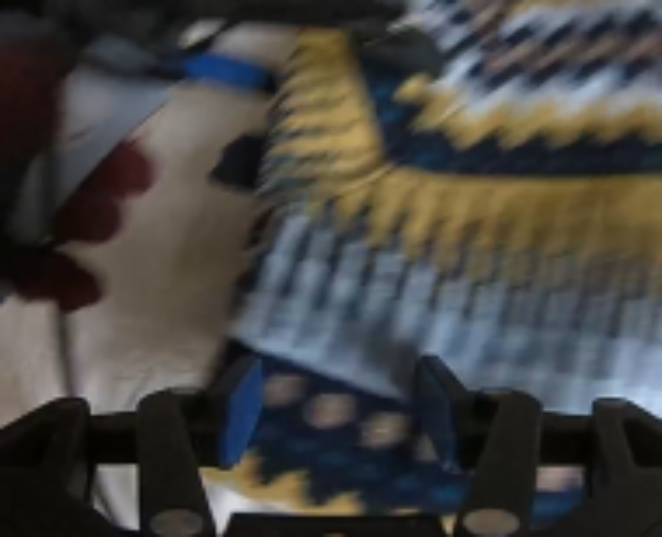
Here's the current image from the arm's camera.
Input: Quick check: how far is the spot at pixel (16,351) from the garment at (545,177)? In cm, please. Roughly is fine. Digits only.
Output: 33
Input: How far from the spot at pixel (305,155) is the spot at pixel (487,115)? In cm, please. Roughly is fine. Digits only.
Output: 8
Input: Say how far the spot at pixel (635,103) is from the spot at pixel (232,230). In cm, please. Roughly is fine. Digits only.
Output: 20
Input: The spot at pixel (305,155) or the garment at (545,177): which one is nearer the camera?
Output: garment at (545,177)
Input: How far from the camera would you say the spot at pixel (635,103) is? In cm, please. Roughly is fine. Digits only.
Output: 17
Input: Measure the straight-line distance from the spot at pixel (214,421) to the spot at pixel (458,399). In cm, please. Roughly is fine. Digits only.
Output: 5
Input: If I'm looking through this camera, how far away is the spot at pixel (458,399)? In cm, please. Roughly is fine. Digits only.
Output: 10
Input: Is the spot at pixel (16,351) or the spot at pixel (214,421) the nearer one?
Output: spot at pixel (214,421)
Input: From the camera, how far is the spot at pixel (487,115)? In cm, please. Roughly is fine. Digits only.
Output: 20
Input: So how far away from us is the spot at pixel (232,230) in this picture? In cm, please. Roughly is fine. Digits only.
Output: 27
